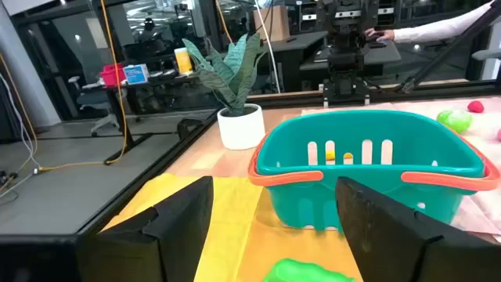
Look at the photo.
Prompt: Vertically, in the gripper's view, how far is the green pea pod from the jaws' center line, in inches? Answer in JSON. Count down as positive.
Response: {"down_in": 5.0}

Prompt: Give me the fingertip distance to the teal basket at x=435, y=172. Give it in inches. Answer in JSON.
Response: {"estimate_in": 6.6}

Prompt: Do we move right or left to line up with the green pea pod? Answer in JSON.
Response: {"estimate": "right"}

